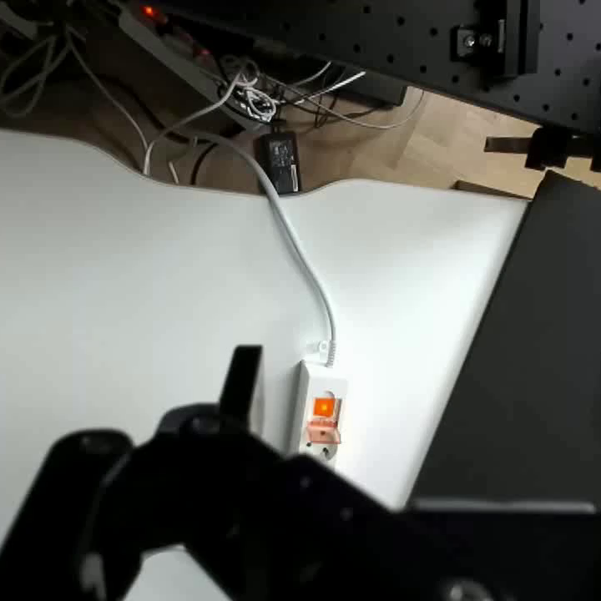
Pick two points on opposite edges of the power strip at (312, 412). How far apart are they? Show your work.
Physical size ≈ 5.0 cm
Opposite edges: (295, 411), (341, 415)
Size in the image = √((341 − 295)² + (415 − 411)²) = 46 px
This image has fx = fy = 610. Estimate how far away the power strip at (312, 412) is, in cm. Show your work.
Distance = focal length × physical size / size in the image = 610 × 5.0 / 46 = 66.3 cm
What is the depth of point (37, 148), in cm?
55.0
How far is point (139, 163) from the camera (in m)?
1.39
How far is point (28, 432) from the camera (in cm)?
62.7
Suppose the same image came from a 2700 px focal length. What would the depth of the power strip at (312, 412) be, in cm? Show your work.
Distance = focal length × physical size / size in the image = 2700 × 5.0 / 46 = 293.5 cm
